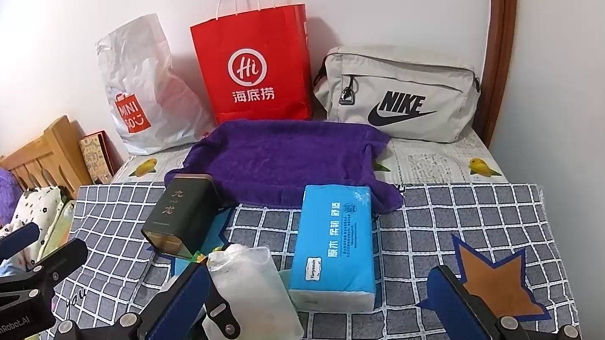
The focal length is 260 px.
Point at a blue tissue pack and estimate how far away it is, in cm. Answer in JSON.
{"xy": [332, 278], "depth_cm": 24.9}
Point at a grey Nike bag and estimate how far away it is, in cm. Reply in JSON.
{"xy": [409, 92], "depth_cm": 47.0}
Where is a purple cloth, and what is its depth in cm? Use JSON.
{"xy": [260, 162], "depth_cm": 48.7}
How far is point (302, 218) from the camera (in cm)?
31.3
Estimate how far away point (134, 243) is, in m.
0.359
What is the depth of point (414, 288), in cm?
28.7
